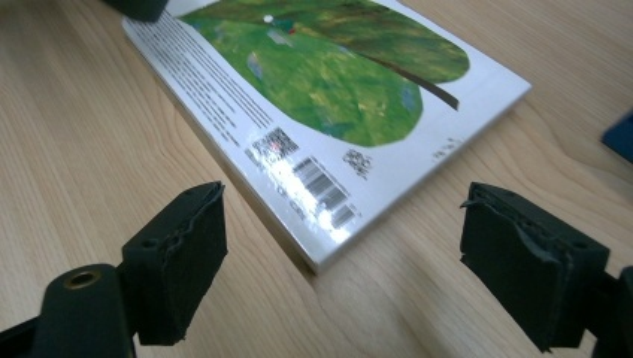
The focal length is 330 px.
**Question:** What is the distance between the camera and the surface at (408, 333)? Use a full sentence.
**Answer:** The surface at (408, 333) lies at roughly 0.117 meters from the camera.

**Question:** Is the camera closer to the table at (90, 149) than to the surface at (605, 242)? True or false?
**Answer:** False

**Question:** Could you work out the distance between the surface at (520, 123) and the table at (90, 149)? Use a full sentence.
**Answer:** Taking depth into account, the surface at (520, 123) and the table at (90, 149) are 0.208 meters apart.

**Question:** Quick one: depth of the surface at (60, 173)? Use a full sentence.
**Answer:** The surface at (60, 173) has a depth from the camera of 0.148 meters.

**Question:** Ranking the surface at (185, 30) and the surface at (329, 118) by distance from the camera, which comes out farther? Use a full sentence.
**Answer:** Of the surface at (185, 30) and the surface at (329, 118), the more remote from the camera is the surface at (185, 30).

